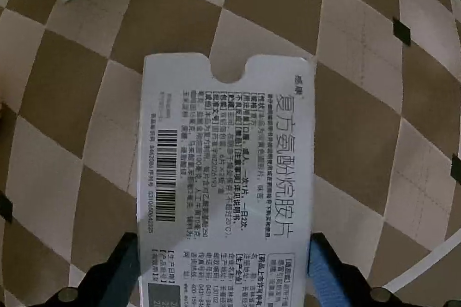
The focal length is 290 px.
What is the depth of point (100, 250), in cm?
13.9
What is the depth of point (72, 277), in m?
0.139
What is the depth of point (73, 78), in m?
0.141
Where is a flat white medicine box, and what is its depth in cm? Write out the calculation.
Location: (225, 200)
Opposite edges: (137, 211), (312, 216)
Size in pixels = √((312 − 137)² + (216 − 211)²) = 175 px
Real size ≈ 7.6 cm
Distance = focal length × real size ÷ size in pixels = 290 × 7.6 ÷ 175 = 12.6 cm
